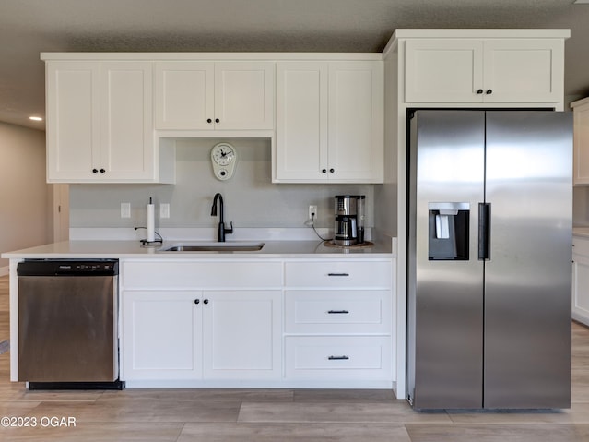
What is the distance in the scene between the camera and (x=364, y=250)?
8.52 feet

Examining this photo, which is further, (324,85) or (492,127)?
(324,85)

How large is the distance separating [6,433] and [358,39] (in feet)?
10.2

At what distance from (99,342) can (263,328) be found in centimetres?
99

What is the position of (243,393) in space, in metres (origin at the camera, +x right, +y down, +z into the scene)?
(-0.31, 1.06, 2.52)

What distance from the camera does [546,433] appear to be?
6.91 ft

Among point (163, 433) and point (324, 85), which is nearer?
point (163, 433)

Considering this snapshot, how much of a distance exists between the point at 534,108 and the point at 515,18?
60cm

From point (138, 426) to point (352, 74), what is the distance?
248cm

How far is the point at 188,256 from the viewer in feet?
8.13

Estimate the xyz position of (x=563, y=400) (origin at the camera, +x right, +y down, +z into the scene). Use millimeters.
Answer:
(1494, 998, 2274)

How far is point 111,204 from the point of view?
127 inches

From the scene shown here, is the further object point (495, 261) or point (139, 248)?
point (139, 248)

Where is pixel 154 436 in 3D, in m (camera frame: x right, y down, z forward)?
(-0.71, 1.09, 2.08)

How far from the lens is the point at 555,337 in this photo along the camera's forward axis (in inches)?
88.8

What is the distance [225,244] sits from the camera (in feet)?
10.2

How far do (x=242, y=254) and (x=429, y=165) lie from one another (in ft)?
3.89

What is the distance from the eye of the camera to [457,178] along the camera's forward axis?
2226 mm

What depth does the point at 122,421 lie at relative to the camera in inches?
87.2

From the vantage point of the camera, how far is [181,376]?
2514 mm

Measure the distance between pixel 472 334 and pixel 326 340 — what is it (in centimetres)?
83
